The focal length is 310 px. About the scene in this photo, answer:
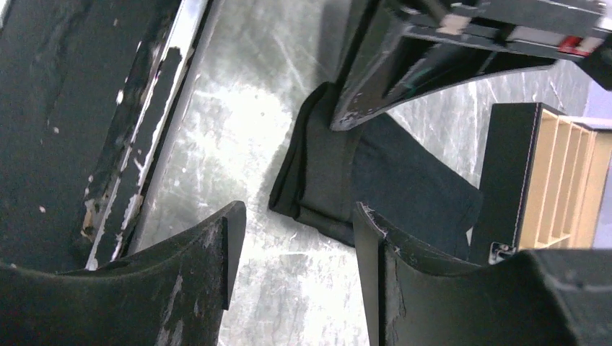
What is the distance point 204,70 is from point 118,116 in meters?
0.045

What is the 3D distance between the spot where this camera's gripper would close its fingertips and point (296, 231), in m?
0.060

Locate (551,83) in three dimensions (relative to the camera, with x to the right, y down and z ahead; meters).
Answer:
(0.366, -0.135, 0.473)

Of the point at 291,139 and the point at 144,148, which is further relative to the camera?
the point at 291,139

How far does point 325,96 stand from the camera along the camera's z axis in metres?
0.194

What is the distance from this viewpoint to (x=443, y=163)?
28.1 cm

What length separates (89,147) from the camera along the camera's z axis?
129 millimetres

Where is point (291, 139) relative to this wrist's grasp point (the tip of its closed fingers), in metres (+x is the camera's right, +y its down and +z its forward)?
(-0.007, -0.038, 0.043)

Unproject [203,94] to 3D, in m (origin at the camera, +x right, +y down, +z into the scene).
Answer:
(-0.054, -0.039, 0.156)

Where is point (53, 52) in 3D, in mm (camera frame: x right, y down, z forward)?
(-98, -45, 118)

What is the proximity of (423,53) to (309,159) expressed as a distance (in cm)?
8.5

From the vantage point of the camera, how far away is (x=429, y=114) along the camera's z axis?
11.03 inches

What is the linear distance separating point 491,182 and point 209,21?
33.7cm

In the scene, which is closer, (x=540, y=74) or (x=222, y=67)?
(x=222, y=67)

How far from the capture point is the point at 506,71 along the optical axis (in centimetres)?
15.9

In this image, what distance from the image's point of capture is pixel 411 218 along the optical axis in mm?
266

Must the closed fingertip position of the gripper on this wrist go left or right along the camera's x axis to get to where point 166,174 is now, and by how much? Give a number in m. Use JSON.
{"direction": "left", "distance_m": 0.064}

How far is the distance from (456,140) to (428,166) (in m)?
0.075

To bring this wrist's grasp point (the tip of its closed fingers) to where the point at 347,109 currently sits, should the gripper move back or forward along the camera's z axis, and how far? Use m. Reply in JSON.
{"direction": "forward", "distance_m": 0.031}

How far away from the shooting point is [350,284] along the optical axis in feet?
0.809

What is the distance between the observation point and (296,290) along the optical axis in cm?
21.3

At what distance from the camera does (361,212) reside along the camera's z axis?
128 mm

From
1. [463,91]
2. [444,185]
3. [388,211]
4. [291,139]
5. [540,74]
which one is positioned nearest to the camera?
[291,139]

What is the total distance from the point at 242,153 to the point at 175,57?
0.189 feet

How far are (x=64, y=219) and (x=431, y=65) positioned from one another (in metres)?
0.182

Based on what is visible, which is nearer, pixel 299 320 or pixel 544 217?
pixel 299 320

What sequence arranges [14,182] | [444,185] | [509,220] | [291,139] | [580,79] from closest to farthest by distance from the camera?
1. [14,182]
2. [291,139]
3. [444,185]
4. [509,220]
5. [580,79]
